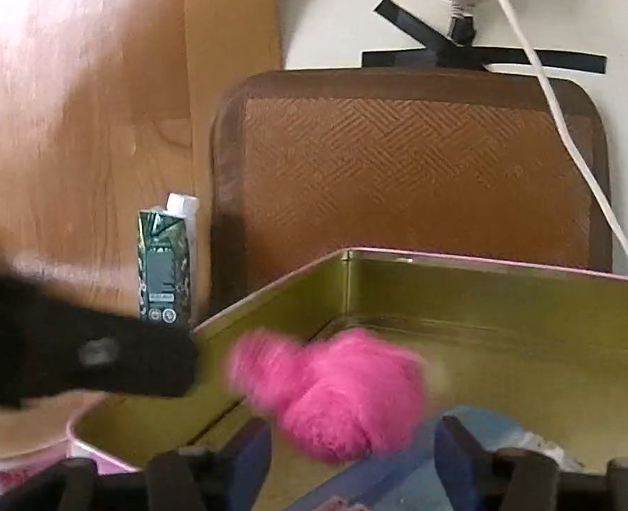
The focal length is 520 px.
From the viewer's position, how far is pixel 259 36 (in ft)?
1.480

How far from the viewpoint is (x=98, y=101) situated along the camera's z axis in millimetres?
483

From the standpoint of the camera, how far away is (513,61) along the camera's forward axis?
0.436 m

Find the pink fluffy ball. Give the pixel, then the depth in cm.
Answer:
(341, 393), 23.8 cm

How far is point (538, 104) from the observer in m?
0.419

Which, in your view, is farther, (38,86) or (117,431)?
(38,86)

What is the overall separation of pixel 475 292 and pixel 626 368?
0.134 metres

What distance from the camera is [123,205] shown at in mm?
511

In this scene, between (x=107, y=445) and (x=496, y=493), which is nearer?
(x=496, y=493)

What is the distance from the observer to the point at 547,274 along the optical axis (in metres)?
0.368

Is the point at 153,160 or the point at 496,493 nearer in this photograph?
the point at 496,493

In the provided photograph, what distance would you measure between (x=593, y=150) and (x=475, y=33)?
0.152m

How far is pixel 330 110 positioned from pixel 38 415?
33.9cm

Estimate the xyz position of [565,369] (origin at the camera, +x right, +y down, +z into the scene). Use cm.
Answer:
(18.6, 8.2, 35.2)

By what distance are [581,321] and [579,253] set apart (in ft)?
0.328

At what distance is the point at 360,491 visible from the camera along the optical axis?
18.4 centimetres

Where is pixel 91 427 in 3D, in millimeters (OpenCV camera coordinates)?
(-83, 61, 174)

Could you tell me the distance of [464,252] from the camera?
0.449 m
